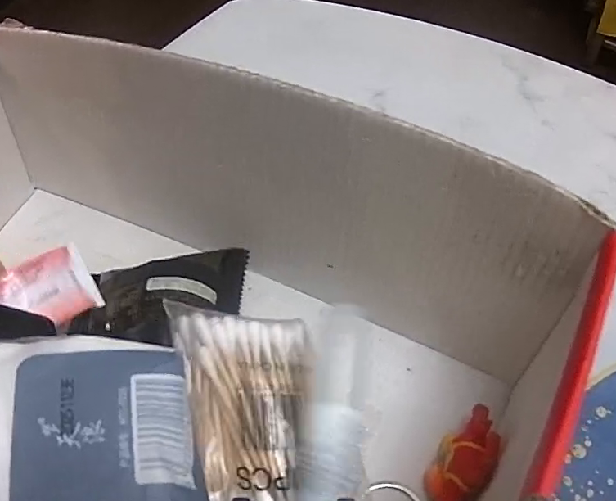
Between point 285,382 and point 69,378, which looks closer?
point 69,378

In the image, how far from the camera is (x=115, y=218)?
12.07 inches

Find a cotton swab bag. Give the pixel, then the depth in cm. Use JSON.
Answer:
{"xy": [245, 400], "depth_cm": 18.5}

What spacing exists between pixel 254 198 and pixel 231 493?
126mm

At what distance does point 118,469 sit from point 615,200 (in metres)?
0.31

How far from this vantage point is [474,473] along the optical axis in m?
0.20

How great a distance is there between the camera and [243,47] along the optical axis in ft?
1.35

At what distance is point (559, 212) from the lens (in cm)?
17.9

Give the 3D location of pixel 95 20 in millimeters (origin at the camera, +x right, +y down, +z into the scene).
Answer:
(-678, -782, 1823)

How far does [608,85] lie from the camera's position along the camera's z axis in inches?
16.16

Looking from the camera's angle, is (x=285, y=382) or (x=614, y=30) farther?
(x=614, y=30)

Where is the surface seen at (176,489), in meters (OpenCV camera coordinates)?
(-0.034, 0.059, 0.143)

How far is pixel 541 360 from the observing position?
0.21 meters

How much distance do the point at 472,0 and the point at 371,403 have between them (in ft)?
6.56

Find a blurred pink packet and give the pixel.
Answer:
(48, 290)

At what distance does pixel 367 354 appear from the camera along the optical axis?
0.852 ft

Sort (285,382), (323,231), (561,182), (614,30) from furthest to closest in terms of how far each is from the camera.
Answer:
(614,30), (561,182), (323,231), (285,382)

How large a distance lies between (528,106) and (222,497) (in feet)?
1.07

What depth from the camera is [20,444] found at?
0.14 metres
